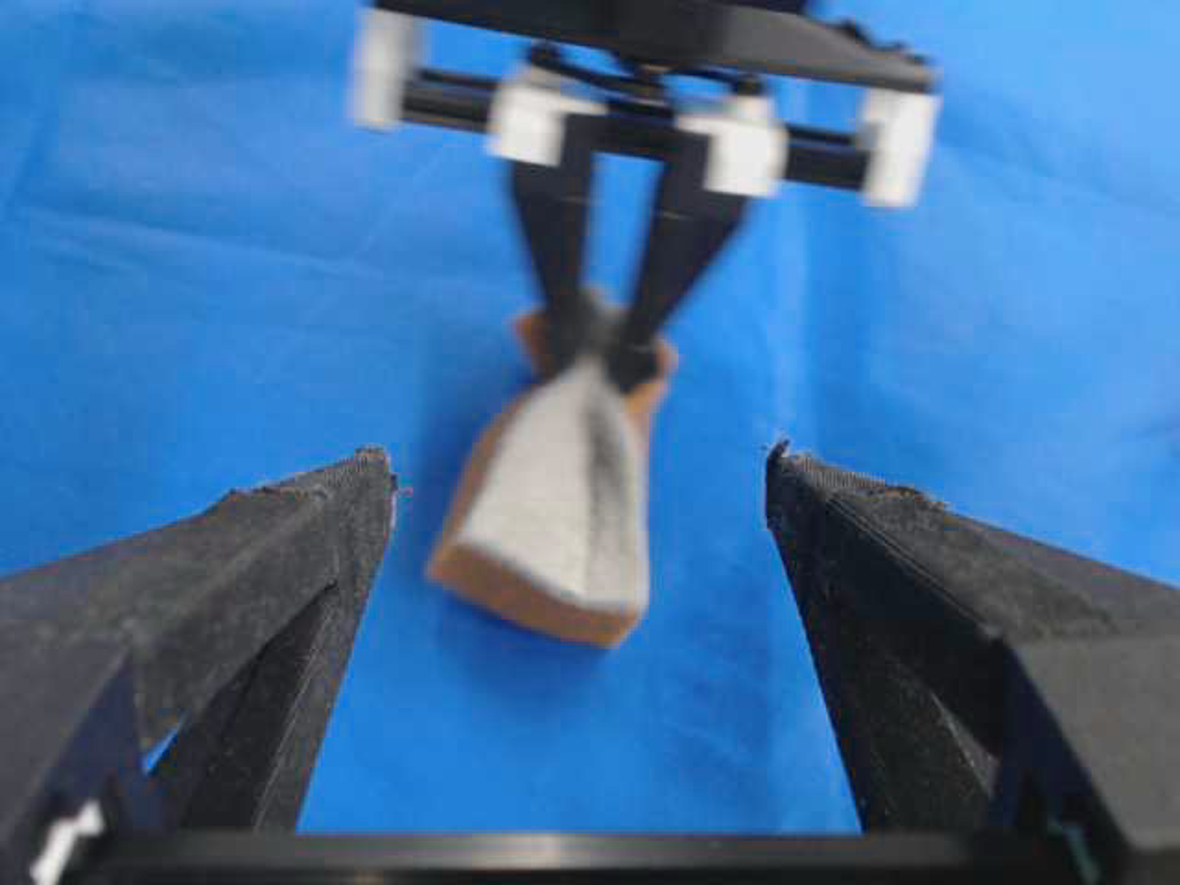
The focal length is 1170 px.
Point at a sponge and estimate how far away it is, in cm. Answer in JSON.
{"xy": [542, 542], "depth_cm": 28.5}
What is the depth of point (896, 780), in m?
0.125
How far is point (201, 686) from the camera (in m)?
0.103
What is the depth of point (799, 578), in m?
0.152
